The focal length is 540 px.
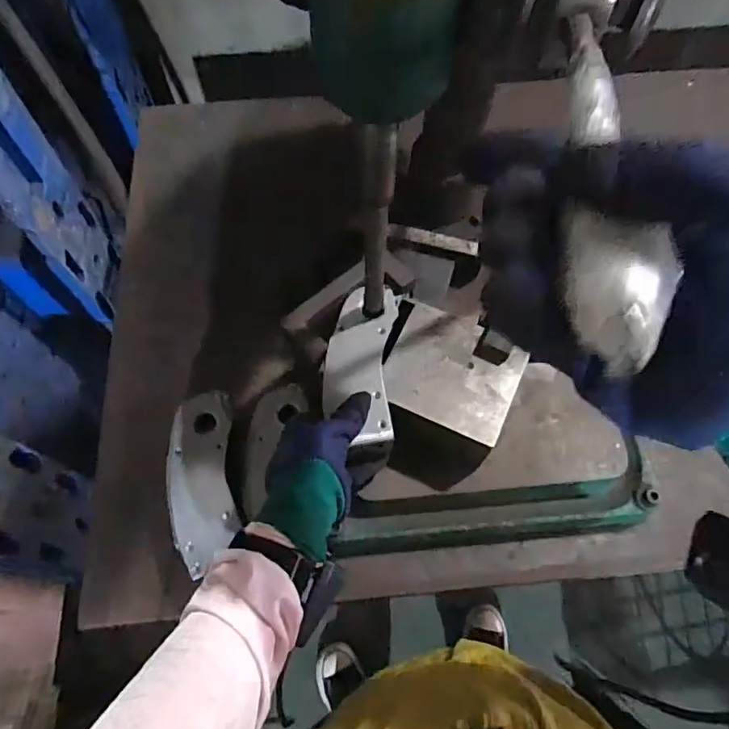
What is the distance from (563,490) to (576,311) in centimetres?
44.0

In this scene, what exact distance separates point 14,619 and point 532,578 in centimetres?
88.5

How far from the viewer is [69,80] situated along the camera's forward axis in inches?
40.84

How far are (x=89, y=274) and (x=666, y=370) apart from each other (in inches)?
36.55

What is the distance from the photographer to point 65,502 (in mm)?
813

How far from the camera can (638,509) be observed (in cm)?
57.5

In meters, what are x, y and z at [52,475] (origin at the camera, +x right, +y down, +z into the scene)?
(-0.454, 0.161, 0.779)

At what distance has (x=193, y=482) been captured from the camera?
544 mm

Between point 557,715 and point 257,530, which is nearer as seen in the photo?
point 557,715

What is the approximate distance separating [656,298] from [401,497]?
41.8cm

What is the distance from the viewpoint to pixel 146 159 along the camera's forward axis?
810mm

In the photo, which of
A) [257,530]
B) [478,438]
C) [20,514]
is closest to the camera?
[257,530]

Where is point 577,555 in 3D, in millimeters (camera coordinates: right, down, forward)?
(231, 207, 583)

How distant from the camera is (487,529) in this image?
576mm

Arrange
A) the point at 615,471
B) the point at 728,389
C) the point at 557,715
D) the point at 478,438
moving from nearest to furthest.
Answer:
the point at 728,389
the point at 557,715
the point at 478,438
the point at 615,471

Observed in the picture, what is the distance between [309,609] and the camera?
0.433 meters

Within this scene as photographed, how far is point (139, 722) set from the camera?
1.027 feet

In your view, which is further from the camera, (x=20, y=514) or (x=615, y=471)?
(x=20, y=514)

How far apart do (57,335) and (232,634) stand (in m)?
0.833

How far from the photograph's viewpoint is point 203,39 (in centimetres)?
127.9

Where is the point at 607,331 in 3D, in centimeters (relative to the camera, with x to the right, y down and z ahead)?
(8.2, -1.1, 18.1)

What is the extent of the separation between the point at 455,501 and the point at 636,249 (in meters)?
0.429

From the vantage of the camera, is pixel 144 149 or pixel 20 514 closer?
pixel 20 514
